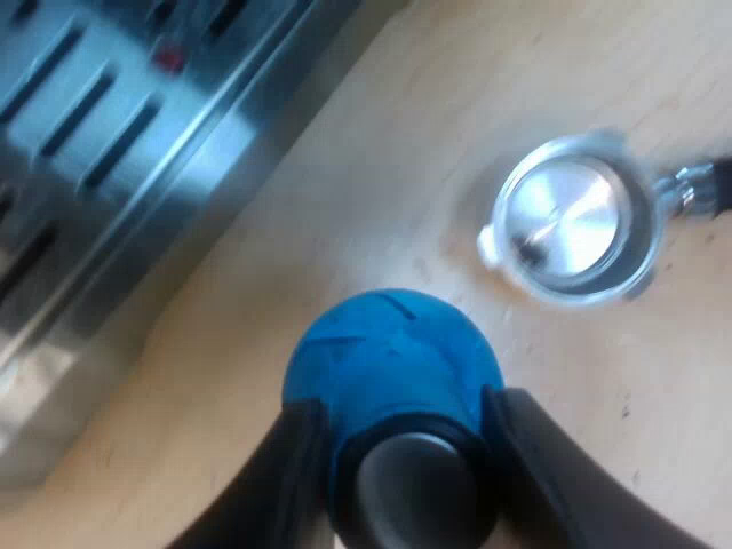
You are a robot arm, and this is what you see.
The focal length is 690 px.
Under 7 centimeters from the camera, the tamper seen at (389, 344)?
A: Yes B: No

B

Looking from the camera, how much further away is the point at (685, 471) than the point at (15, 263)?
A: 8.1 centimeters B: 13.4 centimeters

A

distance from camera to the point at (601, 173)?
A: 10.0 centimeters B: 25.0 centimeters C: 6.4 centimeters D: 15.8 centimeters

B

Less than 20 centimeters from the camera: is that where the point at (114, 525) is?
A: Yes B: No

B

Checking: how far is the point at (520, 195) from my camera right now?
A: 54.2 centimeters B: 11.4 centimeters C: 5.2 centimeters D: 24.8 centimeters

D

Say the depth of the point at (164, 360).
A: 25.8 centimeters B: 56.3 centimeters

A

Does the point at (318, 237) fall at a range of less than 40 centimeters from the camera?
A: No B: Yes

B

